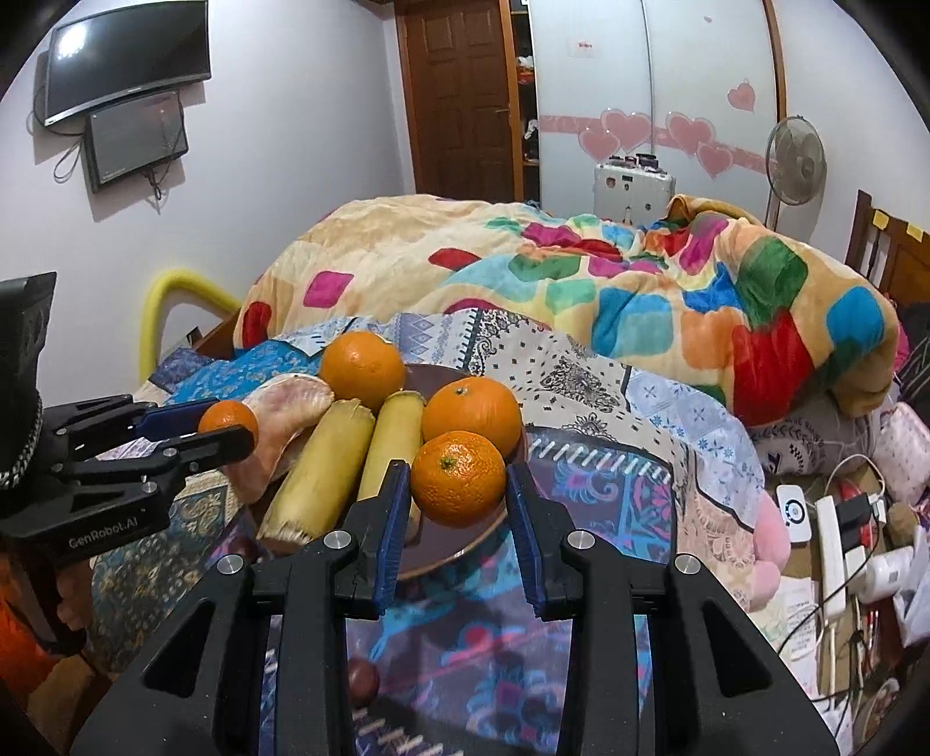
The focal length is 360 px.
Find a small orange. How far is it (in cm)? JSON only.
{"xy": [457, 473], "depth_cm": 10.6}
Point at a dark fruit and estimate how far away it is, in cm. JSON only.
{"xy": [363, 673], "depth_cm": 12.3}
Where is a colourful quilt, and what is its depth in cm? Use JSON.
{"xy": [715, 303], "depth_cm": 44.4}
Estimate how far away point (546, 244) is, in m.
0.785
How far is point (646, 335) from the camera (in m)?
0.430
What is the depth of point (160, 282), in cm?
91.8
